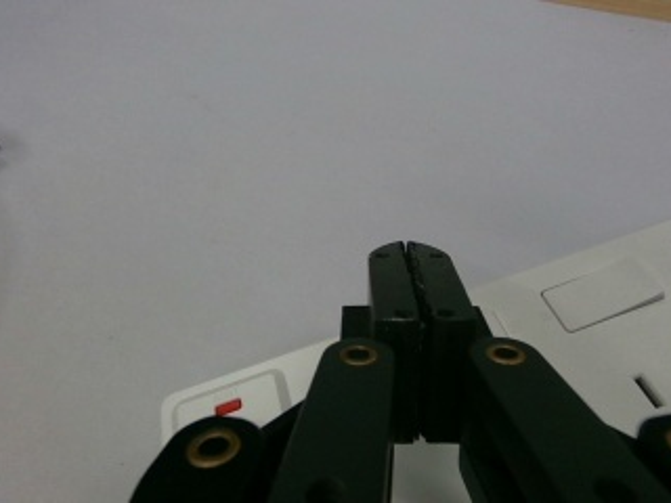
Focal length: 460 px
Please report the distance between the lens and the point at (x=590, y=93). I'd estimate 210 millimeters.
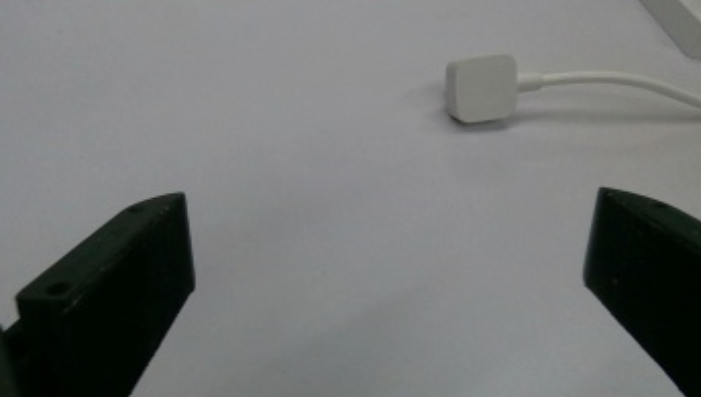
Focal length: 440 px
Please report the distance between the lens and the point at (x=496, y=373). I'd estimate 161 millimeters.
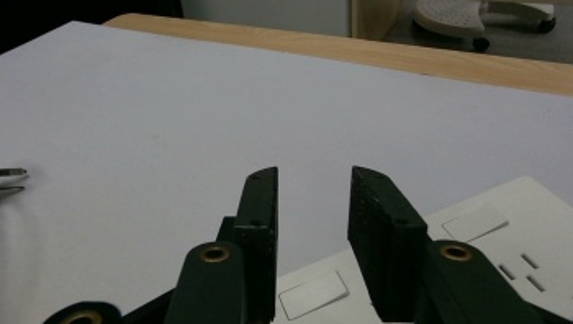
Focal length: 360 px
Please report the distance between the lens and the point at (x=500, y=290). I'd estimate 60 millimeters.
